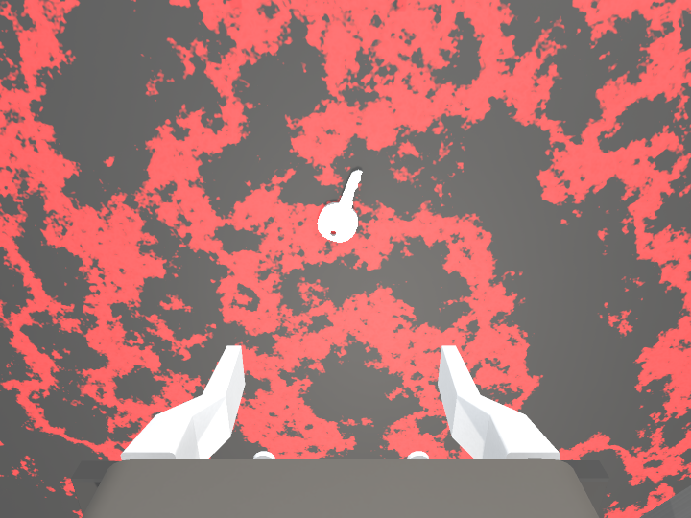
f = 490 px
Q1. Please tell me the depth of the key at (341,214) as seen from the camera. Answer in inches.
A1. ~12.0 inches

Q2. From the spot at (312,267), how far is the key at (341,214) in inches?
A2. ~1.7 inches

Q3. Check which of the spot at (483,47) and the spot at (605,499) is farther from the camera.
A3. the spot at (605,499)

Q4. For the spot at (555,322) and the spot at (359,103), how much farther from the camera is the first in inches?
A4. ~2.4 inches

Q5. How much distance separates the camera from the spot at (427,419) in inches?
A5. ~14.9 inches

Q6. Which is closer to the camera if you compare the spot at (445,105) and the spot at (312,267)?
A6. the spot at (445,105)

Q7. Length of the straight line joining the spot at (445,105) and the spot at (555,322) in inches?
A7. ~6.7 inches

